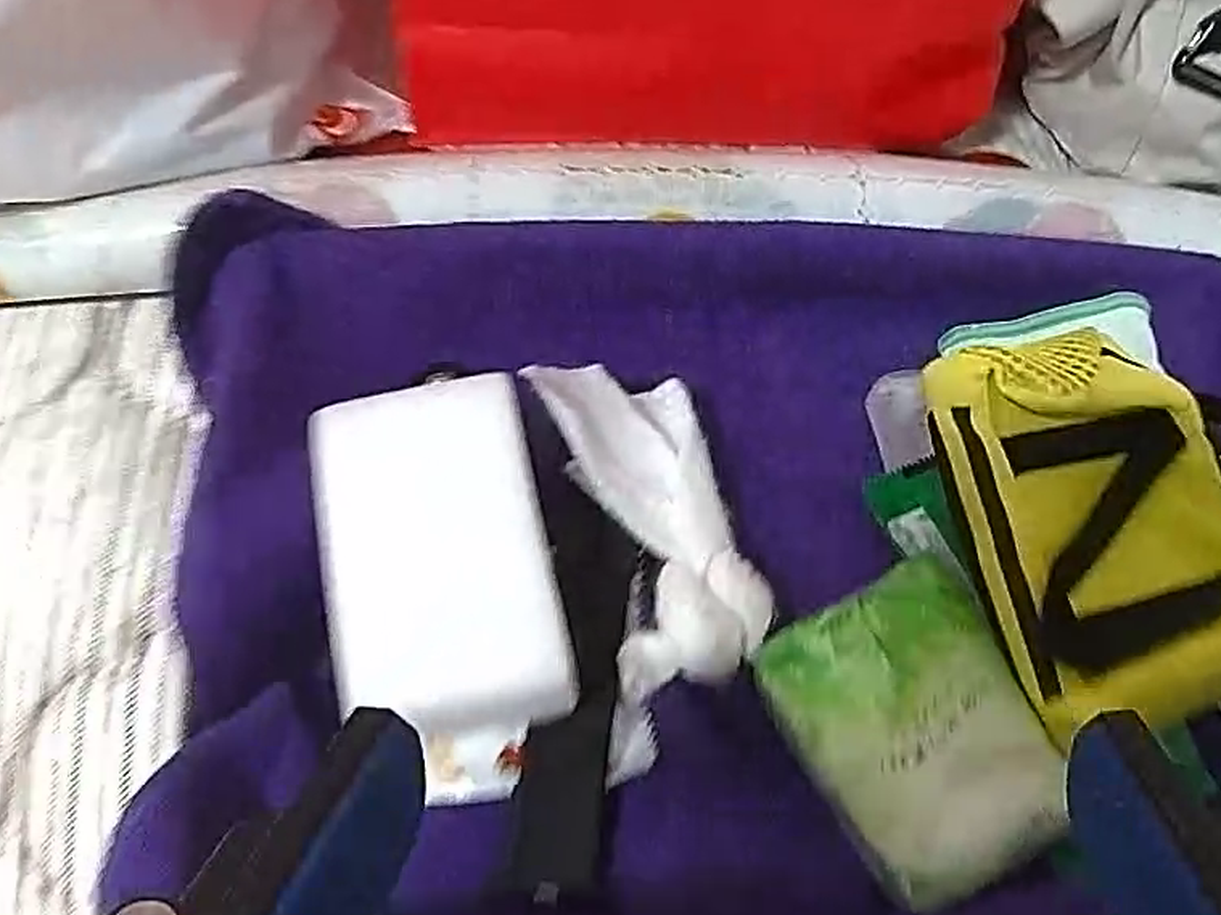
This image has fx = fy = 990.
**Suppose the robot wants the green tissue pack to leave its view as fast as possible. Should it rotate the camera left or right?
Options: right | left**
left

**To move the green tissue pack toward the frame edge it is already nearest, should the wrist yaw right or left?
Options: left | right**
left

